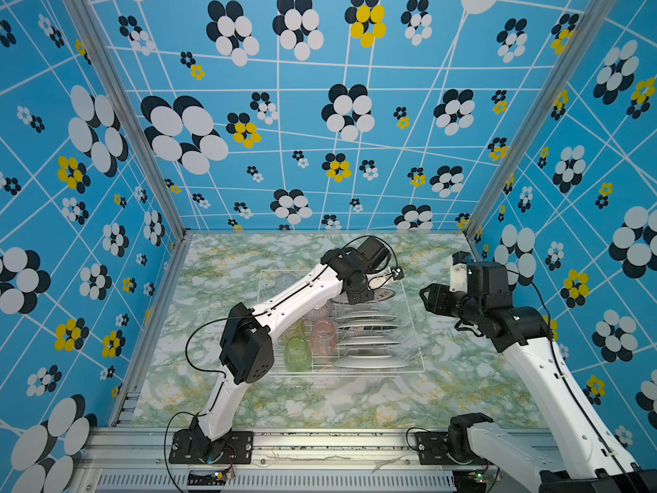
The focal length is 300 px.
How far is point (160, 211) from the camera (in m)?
1.12
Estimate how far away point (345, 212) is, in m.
1.21
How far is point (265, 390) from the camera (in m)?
0.84
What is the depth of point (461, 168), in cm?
104.5
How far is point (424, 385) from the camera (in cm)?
85.1
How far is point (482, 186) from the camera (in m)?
1.09
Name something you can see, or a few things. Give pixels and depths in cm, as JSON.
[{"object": "green drinking glass", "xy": [296, 360], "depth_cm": 79.5}, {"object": "pink drinking glass", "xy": [320, 339], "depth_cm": 82.2}]
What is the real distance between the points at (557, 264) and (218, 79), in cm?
107.0
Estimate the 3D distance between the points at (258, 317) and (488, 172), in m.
0.98
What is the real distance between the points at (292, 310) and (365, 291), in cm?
28.3
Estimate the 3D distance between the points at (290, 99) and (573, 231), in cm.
84.5
